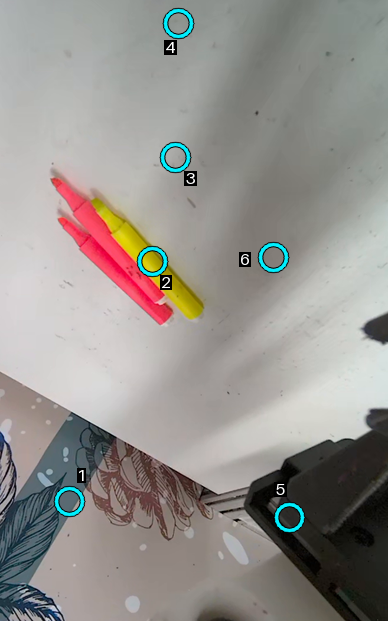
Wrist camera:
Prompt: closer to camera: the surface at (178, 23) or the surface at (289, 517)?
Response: The surface at (289, 517)

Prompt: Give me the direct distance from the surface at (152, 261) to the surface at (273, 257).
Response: Roughly 3.4 in

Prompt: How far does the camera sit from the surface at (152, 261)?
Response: Roughly 12.7 in

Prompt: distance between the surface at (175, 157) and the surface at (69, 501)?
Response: Roughly 21.4 in

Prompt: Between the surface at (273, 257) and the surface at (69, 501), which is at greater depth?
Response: The surface at (69, 501)

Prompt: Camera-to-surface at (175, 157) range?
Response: Roughly 10.7 in

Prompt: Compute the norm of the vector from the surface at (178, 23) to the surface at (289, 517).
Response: Roughly 9.4 in

